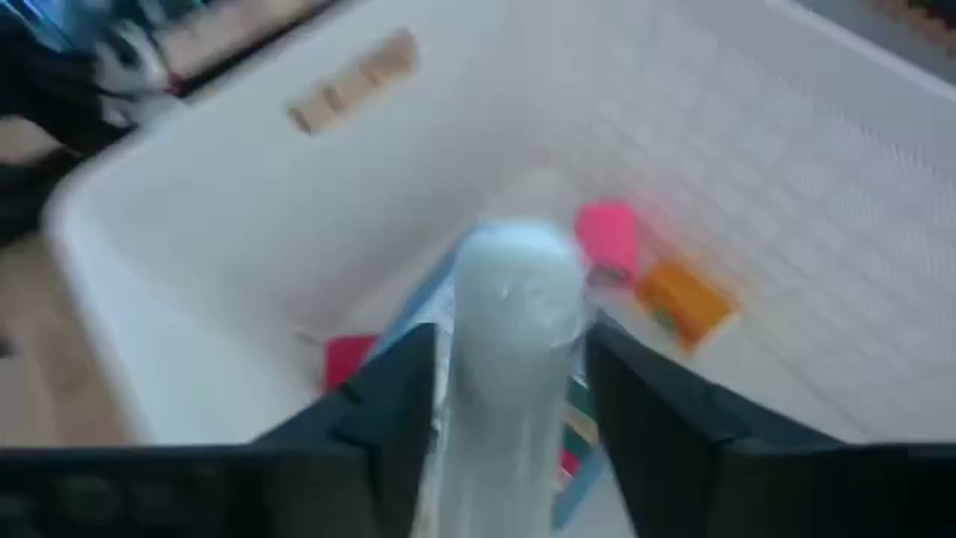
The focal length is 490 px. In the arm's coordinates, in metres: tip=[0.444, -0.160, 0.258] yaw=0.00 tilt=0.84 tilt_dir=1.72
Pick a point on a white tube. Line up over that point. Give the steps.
White tube: pixel (501, 351)
Going straight down, the gripper lands at: (524, 352)
Error right in the image ≈ -0.004 m
Error up in the image ≈ -0.001 m
Image right, in the arm's axes = (cos(yaw), sin(yaw)) = (cos(0.00), sin(0.00)) = (1.000, 0.000)
Image up, in the arm's axes = (-sin(yaw), cos(yaw)) = (0.000, 1.000)
Move = error right * image right + error up * image up = -0.004 * (1.000, 0.000) + (-0.001) * (0.000, 1.000) = (-0.004, -0.001) m
Goal = tip + move = (0.444, -0.160) + (-0.004, -0.001) = (0.440, -0.161) m
Length of the move = sqrt((-0.004)^2 + (-0.001)^2) = 0.004 m
Already lined up (within 0.02 m)? 0.004 < 0.02, so yes
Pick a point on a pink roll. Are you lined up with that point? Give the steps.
Pink roll: pixel (605, 241)
Going straight down, the gripper lands at: (524, 352)
Error right in the image ≈ 0.051 m
Error up in the image ≈ 0.155 m
Image right, in the arm's axes = (cos(yaw), sin(yaw)) = (cos(0.00), sin(0.00)) = (1.000, 0.000)
Image up, in the arm's axes = (-sin(yaw), cos(yaw)) = (0.000, 1.000)
Move = error right * image right + error up * image up = 0.051 * (1.000, 0.000) + 0.155 * (0.000, 1.000) = (0.051, 0.155) m
Goal = tip + move = (0.444, -0.160) + (0.051, 0.155) = (0.495, -0.005) m
Length of the move = sqrt(0.051^2 + 0.155^2) = 0.163 m
Lined up (within 0.02 m)? 0.163 >= 0.02, so no
